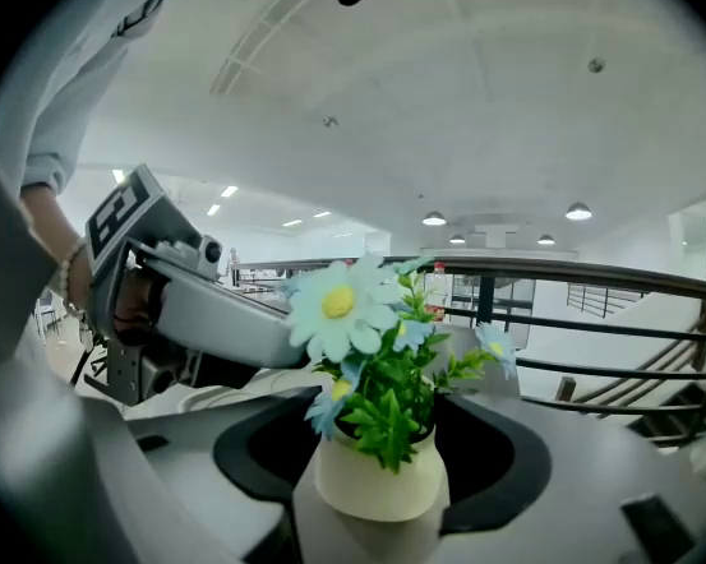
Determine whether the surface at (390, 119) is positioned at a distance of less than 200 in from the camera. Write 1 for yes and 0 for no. 1
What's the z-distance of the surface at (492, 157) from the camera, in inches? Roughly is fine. Approx. 113 in
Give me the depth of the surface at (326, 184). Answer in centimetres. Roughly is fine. Approx. 348 cm
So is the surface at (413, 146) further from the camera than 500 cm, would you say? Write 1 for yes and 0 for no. 0
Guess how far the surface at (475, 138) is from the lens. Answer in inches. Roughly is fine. Approx. 101 in
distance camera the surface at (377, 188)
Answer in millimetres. Approx. 4177 mm
